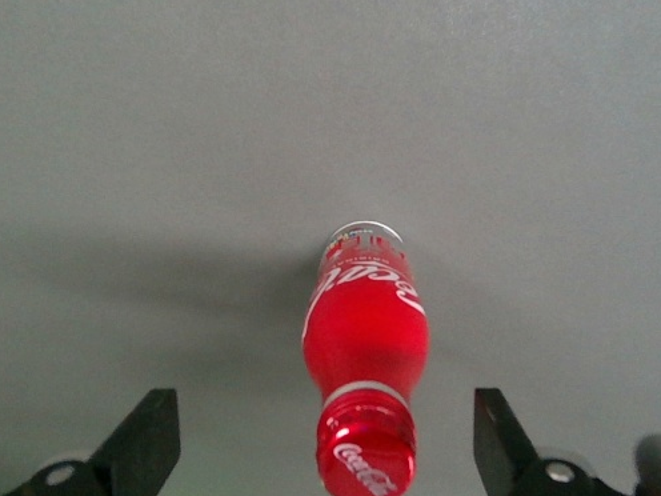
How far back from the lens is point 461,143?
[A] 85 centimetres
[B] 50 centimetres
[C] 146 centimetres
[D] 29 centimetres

[D] 29 centimetres

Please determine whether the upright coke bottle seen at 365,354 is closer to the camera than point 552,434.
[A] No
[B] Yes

[B] Yes

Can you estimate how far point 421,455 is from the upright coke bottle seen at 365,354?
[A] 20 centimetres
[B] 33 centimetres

[A] 20 centimetres

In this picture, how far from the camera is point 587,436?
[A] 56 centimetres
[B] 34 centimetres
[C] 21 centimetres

[B] 34 centimetres

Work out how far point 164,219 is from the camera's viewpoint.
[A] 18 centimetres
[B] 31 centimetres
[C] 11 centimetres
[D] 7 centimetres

[B] 31 centimetres

